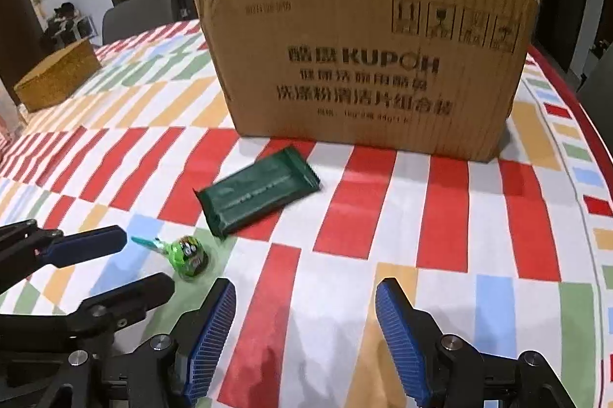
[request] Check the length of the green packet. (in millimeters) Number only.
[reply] 87
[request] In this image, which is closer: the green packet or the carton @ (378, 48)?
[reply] carton
